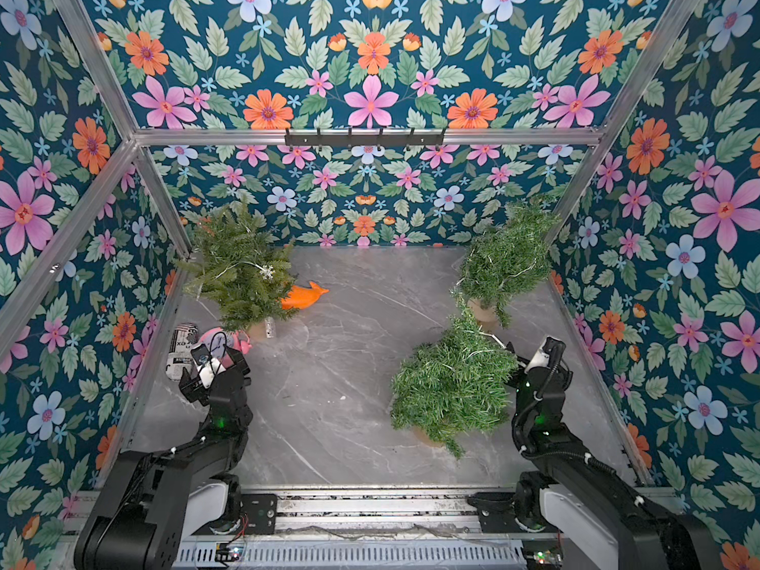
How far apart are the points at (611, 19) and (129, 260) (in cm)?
123.6
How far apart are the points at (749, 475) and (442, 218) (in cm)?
84.6
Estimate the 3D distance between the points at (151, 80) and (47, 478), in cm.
85.8
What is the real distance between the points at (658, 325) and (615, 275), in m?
0.166
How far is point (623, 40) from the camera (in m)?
0.795
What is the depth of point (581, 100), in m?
0.901
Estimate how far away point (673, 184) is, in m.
0.770
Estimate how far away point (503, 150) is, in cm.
100.0
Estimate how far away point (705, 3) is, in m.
0.706
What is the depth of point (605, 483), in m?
0.516
